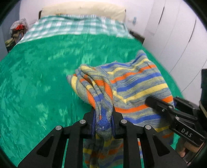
Please give distance of the green checked sheet seen at (77, 26) from the green bedspread seen at (38, 77). approx. 97.0 cm
whether the green bedspread seen at (38, 77) is farther from the viewer than the green checked sheet seen at (77, 26) nope
what's the gap in depth from the point at (110, 126) to the point at (77, 114) approx. 13.7 cm
between the point at (63, 73) and the point at (44, 32) which is further from camera the point at (44, 32)
Checking: how far is the point at (76, 36) from my camera right now? approx. 65.6 cm
Give an estimate of the distance between the point at (76, 36) and the point at (94, 30). approx. 34.1 cm
